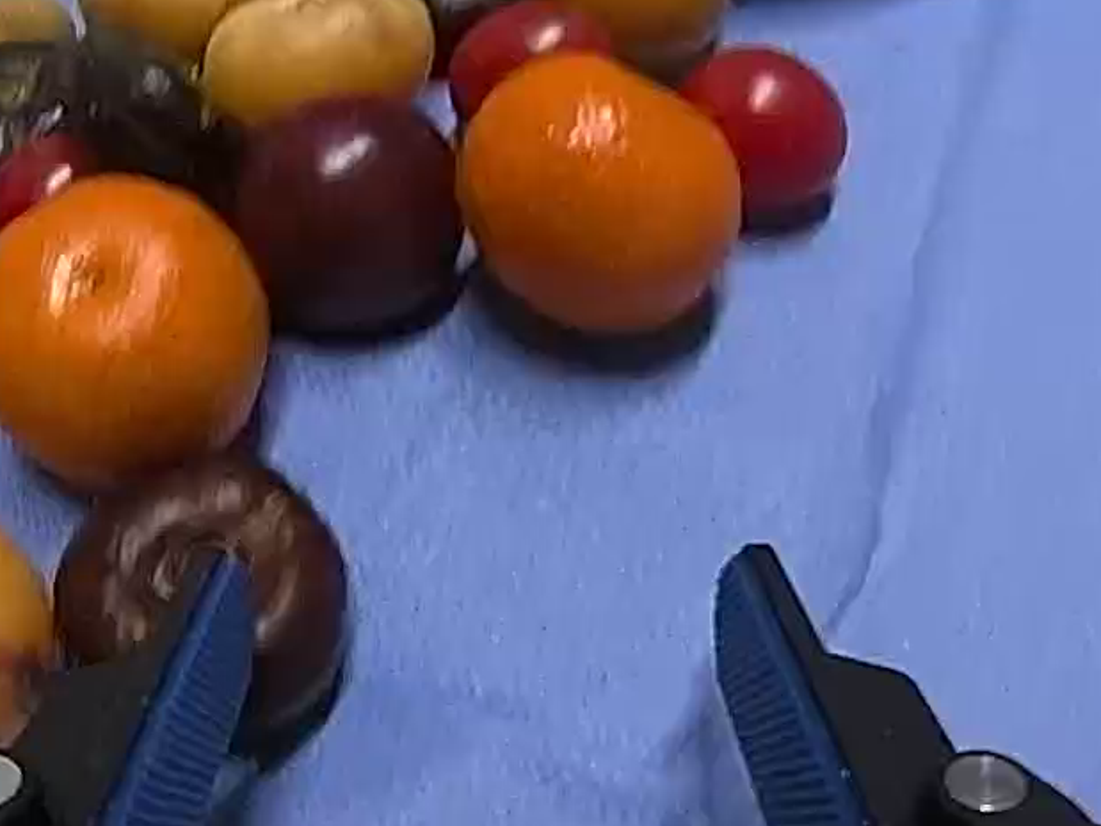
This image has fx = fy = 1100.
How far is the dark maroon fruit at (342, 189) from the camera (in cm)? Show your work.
Actual size ≈ 3.9 cm
Opposite edges: (330, 100), (363, 333)
Size in the image = √((363 - 330)² + (333 - 100)²) = 235 px
Distance = focal length × actual size / size in the image = 1100 × 3.9 / 235 = 18.3 cm
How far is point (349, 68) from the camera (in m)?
0.193
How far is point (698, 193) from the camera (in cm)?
15.9
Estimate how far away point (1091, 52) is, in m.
0.223
